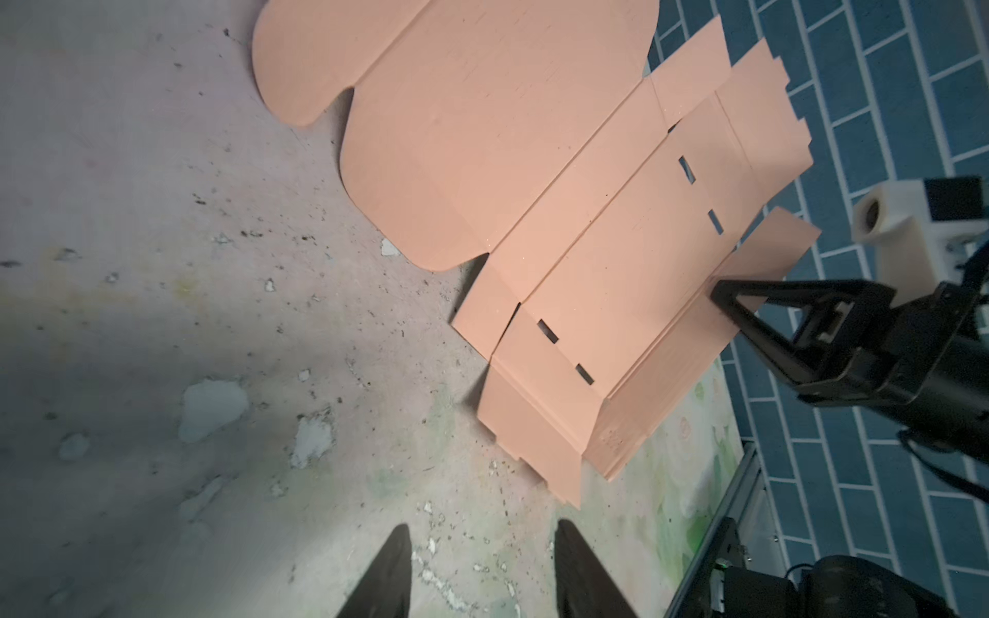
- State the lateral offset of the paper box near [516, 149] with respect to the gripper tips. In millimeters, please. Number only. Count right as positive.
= +24
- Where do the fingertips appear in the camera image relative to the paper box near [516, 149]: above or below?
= below
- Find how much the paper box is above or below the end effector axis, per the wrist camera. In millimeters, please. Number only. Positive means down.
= -89
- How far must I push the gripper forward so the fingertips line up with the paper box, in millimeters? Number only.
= 173
